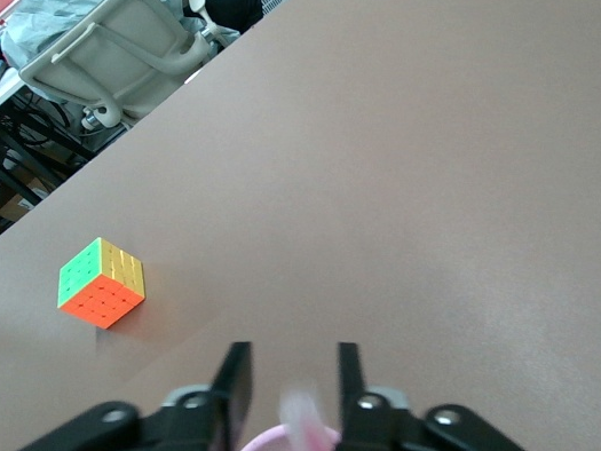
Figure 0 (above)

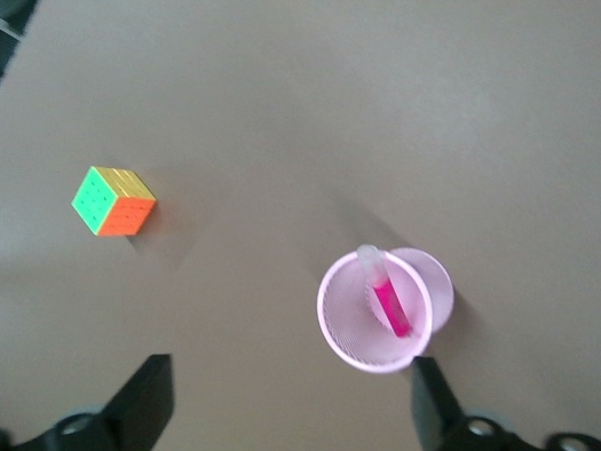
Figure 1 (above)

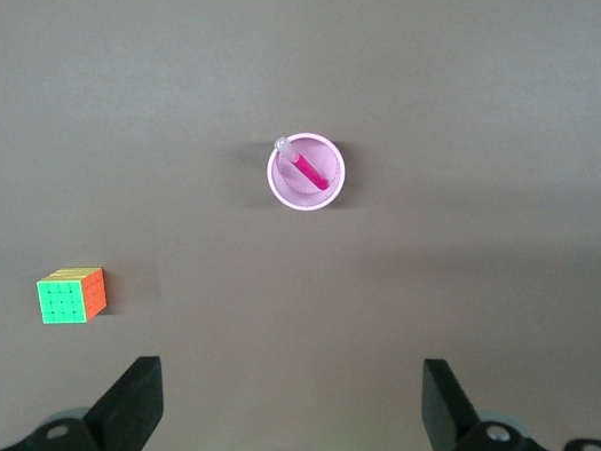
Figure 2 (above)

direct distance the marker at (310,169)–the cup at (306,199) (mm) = 40
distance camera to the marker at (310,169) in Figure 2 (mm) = 557
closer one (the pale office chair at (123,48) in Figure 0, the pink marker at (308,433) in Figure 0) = pink marker
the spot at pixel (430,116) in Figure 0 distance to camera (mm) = 397
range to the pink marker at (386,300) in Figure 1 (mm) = 351
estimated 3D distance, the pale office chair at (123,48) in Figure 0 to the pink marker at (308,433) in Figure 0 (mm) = 1465
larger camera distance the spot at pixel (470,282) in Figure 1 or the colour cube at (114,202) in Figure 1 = colour cube at (114,202) in Figure 1
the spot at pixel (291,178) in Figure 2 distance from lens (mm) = 605
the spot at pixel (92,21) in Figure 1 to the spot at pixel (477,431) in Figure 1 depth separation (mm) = 520
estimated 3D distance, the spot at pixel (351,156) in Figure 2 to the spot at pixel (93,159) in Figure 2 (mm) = 355
